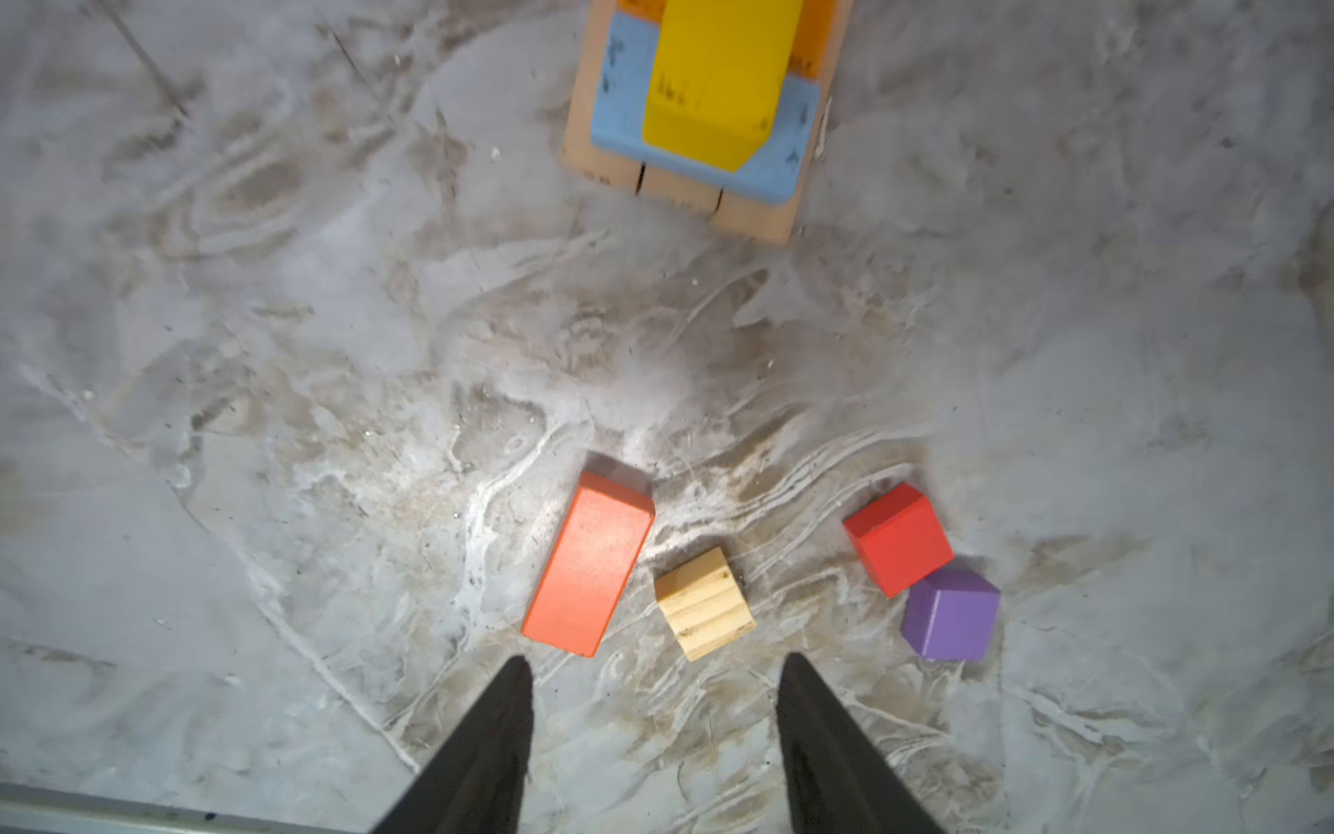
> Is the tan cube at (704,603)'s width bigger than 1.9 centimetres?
Yes
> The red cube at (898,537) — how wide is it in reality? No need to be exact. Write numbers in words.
Three centimetres
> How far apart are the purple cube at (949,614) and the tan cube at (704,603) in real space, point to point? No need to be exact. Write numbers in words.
Ten centimetres
